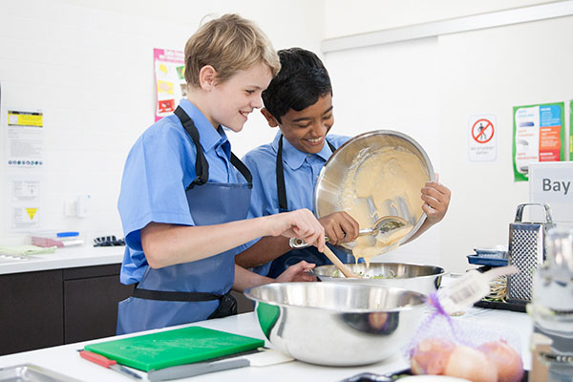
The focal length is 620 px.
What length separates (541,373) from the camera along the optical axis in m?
0.81

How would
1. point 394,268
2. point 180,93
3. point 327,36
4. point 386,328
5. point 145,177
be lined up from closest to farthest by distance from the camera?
1. point 386,328
2. point 145,177
3. point 394,268
4. point 180,93
5. point 327,36

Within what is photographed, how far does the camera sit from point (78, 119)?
337 centimetres

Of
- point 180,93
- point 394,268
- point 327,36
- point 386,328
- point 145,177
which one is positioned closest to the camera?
point 386,328

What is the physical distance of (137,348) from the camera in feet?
3.84

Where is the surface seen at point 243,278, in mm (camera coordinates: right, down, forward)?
(-129, 259, 1828)

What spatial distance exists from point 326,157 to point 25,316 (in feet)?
4.80

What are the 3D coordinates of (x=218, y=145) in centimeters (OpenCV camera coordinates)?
(-19, -12, 168)

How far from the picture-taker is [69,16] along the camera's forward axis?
3320mm

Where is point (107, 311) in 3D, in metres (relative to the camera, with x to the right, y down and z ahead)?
(-0.83, 0.56, 2.85)

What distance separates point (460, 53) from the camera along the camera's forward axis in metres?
4.07

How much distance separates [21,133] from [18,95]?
0.62 ft

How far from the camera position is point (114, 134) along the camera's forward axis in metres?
3.53

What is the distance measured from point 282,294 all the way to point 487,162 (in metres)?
3.01

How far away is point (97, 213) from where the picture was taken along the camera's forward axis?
11.3 feet

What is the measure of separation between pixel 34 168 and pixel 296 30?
2294mm

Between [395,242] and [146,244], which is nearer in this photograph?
[146,244]

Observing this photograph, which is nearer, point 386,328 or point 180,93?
point 386,328

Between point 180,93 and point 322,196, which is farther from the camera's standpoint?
point 180,93

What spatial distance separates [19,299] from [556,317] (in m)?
2.33

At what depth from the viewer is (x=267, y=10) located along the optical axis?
14.6 ft

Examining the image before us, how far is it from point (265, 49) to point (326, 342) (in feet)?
2.88

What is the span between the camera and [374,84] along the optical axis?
4.57 metres
